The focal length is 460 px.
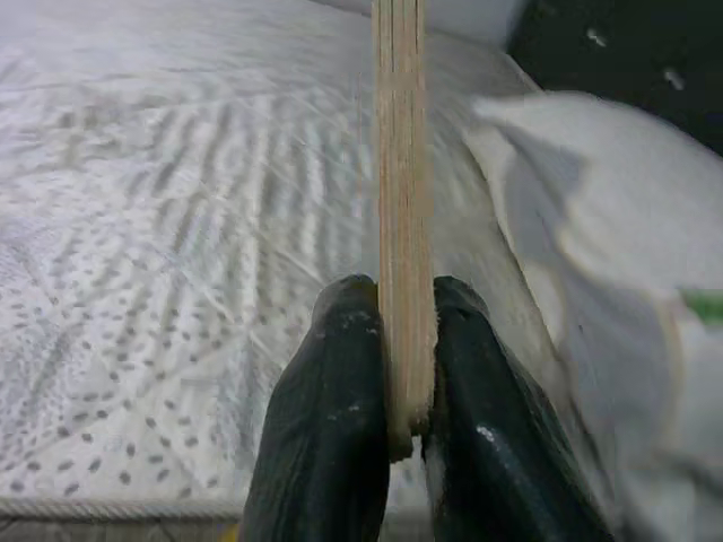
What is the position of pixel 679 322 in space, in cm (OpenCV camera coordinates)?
(24.0, 3.9, 35.3)

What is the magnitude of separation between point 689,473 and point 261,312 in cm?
35.3

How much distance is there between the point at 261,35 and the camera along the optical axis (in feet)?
3.088

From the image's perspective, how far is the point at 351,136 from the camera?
0.714 meters

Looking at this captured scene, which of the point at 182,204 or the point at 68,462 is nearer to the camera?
the point at 68,462

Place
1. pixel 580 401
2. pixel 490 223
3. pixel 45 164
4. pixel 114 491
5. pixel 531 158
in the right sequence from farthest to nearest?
pixel 490 223 > pixel 531 158 > pixel 45 164 > pixel 580 401 > pixel 114 491

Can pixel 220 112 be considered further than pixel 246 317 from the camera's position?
Yes

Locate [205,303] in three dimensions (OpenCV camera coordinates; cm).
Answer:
(-14.0, 2.8, 40.5)

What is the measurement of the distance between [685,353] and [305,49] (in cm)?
87.8

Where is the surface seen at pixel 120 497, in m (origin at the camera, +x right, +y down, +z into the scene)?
(-0.151, 0.139, 0.284)

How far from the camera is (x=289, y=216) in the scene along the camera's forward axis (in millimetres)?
527

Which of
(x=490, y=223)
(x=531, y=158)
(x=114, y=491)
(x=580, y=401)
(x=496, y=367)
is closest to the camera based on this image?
(x=496, y=367)

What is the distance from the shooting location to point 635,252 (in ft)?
1.354

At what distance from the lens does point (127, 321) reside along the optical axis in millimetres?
373

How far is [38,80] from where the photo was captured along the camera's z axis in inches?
24.13

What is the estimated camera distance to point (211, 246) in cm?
45.9

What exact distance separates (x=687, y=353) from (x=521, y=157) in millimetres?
321

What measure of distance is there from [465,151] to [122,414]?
64.8 centimetres

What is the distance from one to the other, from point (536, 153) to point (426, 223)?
54.1cm

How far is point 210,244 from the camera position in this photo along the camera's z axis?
461 mm

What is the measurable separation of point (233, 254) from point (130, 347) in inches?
5.35

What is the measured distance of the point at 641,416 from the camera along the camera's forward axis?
350mm
